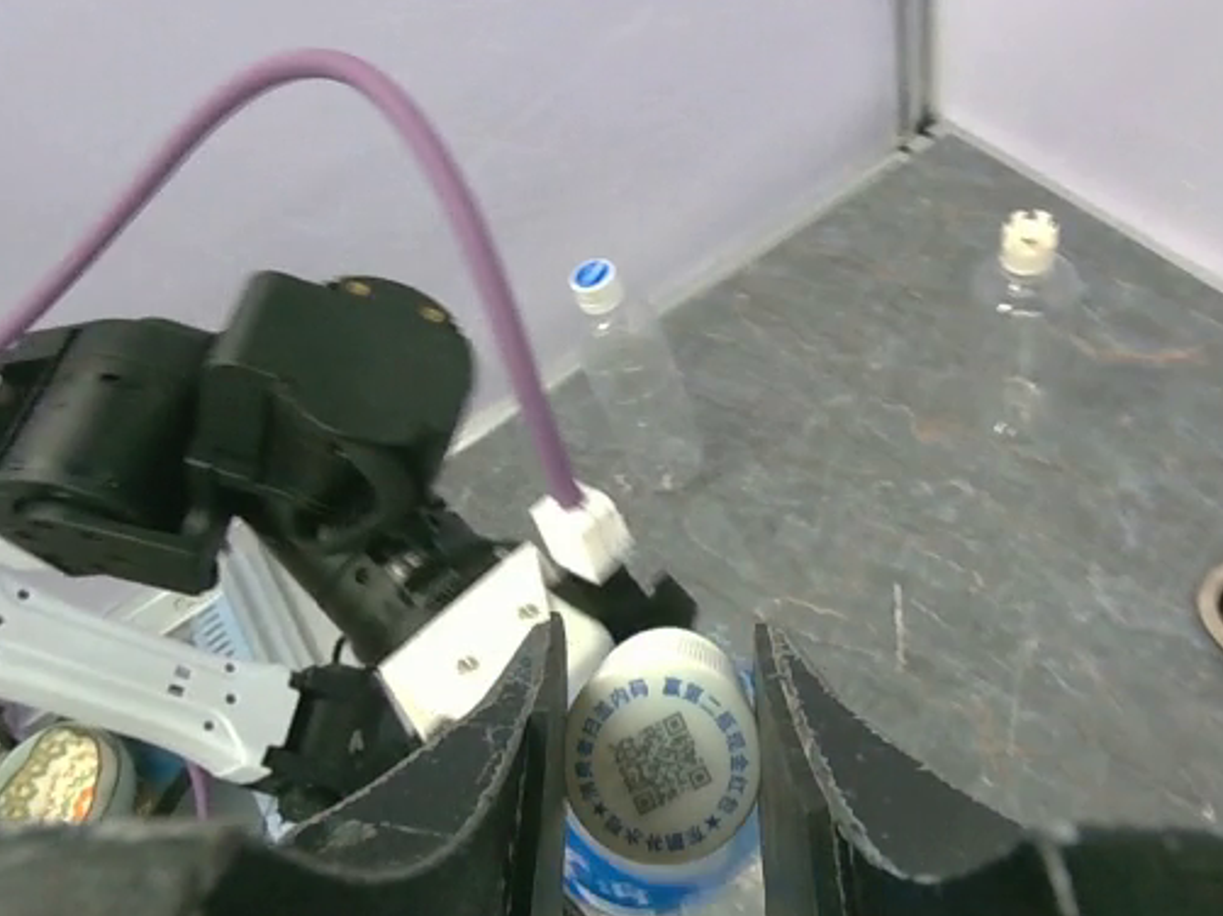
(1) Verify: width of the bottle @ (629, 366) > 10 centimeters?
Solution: no
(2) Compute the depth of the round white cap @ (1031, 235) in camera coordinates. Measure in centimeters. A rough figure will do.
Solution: Around 59 centimeters.
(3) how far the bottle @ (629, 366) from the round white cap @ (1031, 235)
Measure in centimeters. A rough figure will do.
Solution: I get 28 centimeters.
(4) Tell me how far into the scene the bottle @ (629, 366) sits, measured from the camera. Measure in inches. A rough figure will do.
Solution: It's about 26 inches away.
